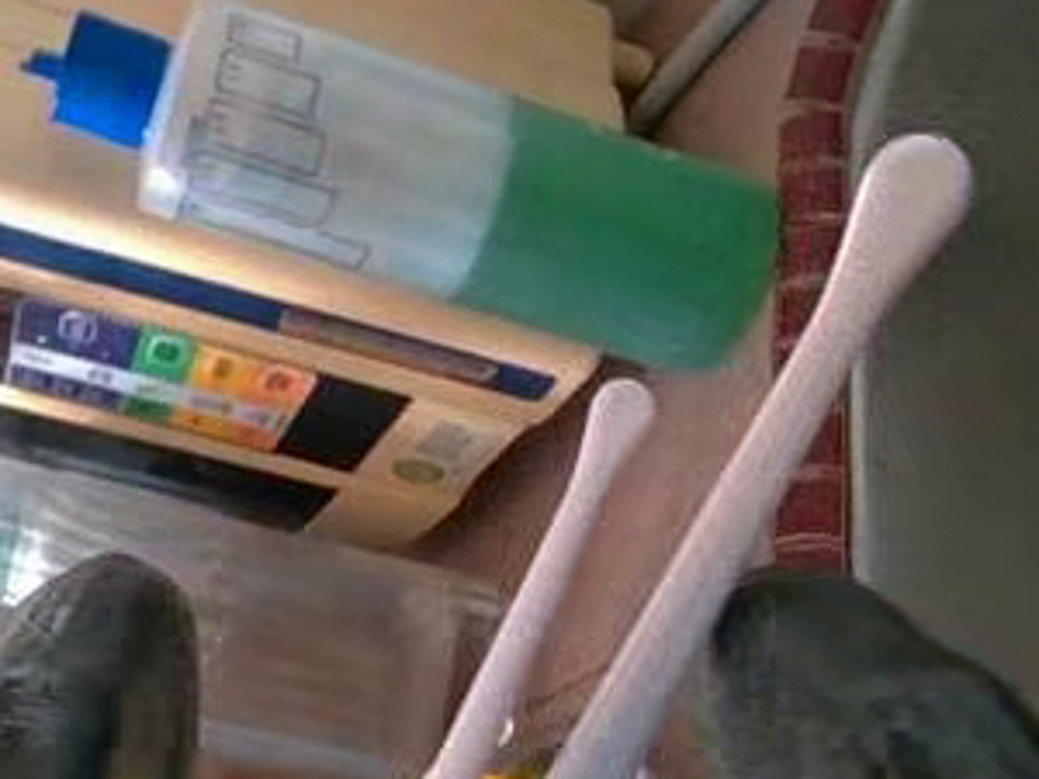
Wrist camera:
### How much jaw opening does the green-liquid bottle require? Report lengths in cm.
About 5.5 cm

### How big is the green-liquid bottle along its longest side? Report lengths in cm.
About 19.3 cm

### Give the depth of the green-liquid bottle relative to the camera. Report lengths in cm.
About 35.5 cm

